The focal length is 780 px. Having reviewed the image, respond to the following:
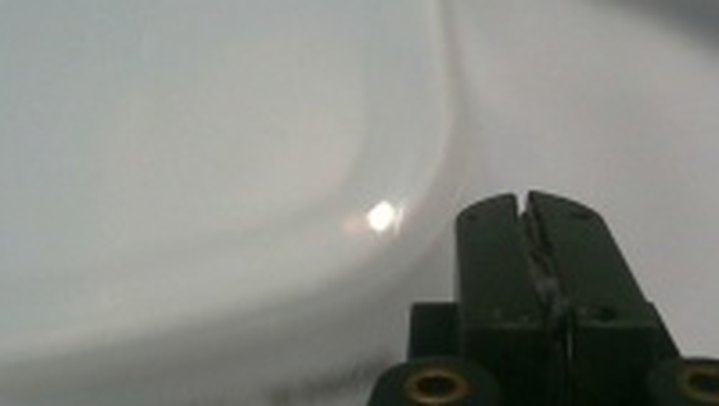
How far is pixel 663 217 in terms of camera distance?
16.6cm

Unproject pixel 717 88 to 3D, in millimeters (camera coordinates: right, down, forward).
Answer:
(86, -28, 178)

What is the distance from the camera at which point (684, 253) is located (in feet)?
0.526

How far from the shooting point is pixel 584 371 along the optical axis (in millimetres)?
76

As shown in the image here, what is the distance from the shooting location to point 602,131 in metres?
0.183

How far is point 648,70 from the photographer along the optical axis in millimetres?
187

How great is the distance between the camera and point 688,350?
15.0 centimetres

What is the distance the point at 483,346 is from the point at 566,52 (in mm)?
138

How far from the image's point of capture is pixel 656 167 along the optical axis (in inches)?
6.81

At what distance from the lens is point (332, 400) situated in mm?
170

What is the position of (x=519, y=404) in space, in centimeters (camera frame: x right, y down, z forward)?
(1.6, 2.0, 7.8)

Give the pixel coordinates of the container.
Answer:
(163, 109)
